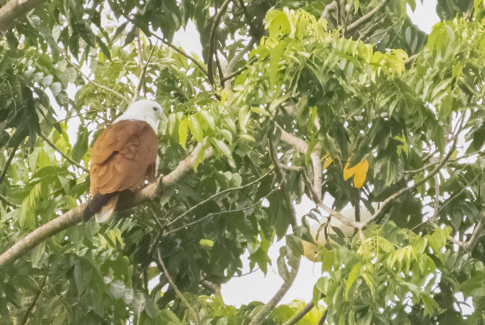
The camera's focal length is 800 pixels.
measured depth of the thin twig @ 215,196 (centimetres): 229.8
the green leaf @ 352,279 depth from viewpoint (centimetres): 186.4
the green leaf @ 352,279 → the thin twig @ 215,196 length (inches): 22.6
